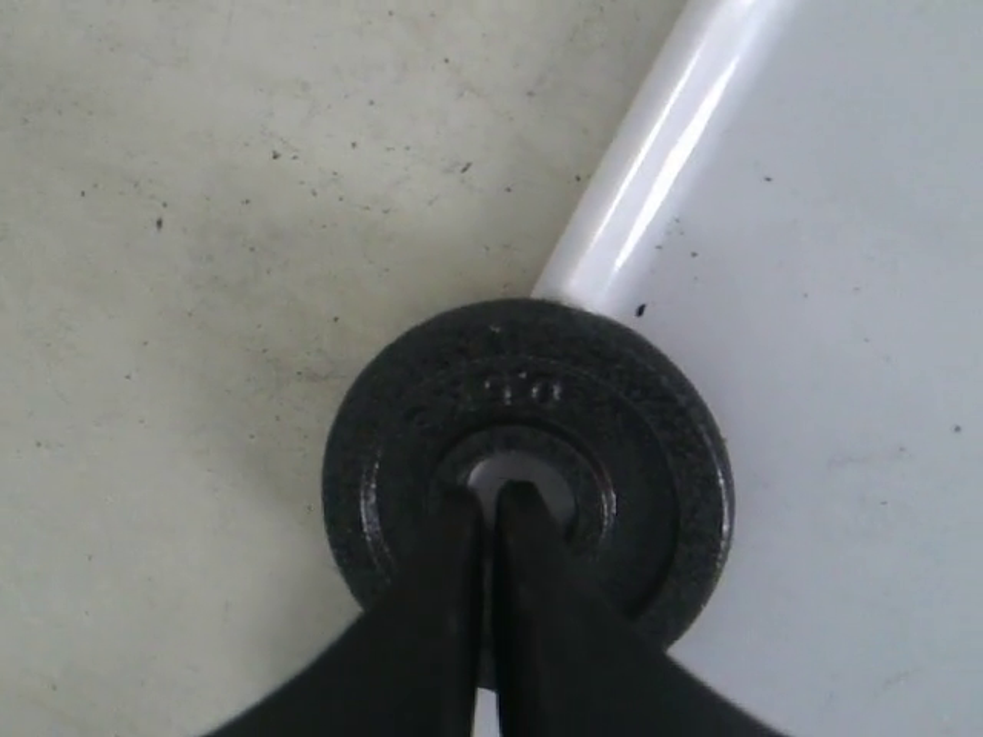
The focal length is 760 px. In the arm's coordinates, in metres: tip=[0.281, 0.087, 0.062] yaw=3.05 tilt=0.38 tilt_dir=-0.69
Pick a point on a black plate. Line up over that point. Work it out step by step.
Black plate: at (615, 416)
Spot straight below the gripper: (547, 454)
Error right in the image: about 0.014 m
Error up in the image: about 0.008 m
Image right, in the arm's axes = (cos(yaw), sin(yaw)) = (cos(3.05), sin(3.05)) = (-0.996, 0.091)
Image up, in the arm's axes = (-sin(yaw), cos(yaw)) = (-0.091, -0.996)
Move = error right * image right + error up * image up = 0.014 * (-0.996, 0.091) + 0.008 * (-0.091, -0.996) = (-0.015, -0.007) m
Target = tip + move = (0.281, 0.087) + (-0.015, -0.007) = (0.266, 0.080) m
Length of the move = sqrt((-0.015)^2 + (-0.007)^2) = 0.017 m
Lined up before the move (within 0.02 m)? 0.017 < 0.02, so yes
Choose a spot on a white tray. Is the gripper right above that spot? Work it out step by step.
White tray: at (860, 277)
Spot straight below the gripper: (547, 454)
Error right in the image: about 0.062 m
Error up in the image: about 0.040 m
Image right, in the arm's axes = (cos(yaw), sin(yaw)) = (cos(3.05), sin(3.05)) = (-0.996, 0.091)
Image up, in the arm's axes = (-sin(yaw), cos(yaw)) = (-0.091, -0.996)
Move = error right * image right + error up * image up = 0.062 * (-0.996, 0.091) + 0.040 * (-0.091, -0.996) = (-0.065, -0.034) m
Target = tip + move = (0.281, 0.087) + (-0.065, -0.034) = (0.216, 0.053) m
Length of the move = sqrt((-0.065)^2 + (-0.034)^2) = 0.073 m
Lined up (within 0.02 m)? 0.073 >= 0.02, so no
